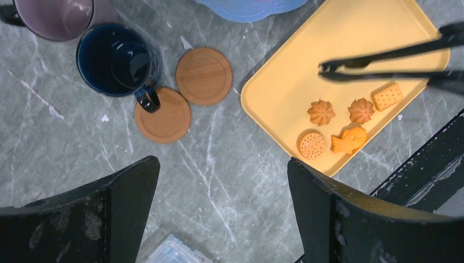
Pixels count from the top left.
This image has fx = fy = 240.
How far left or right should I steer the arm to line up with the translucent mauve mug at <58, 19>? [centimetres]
24 left
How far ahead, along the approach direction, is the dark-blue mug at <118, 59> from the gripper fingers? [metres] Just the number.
0.23
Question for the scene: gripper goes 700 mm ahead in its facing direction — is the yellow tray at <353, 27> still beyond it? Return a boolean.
false
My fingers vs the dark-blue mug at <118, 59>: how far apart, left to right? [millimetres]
170 left
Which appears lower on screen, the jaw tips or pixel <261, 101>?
the jaw tips
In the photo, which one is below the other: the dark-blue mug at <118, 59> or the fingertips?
the fingertips
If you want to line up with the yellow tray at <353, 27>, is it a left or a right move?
right
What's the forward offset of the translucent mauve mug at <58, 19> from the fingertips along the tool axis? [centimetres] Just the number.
25
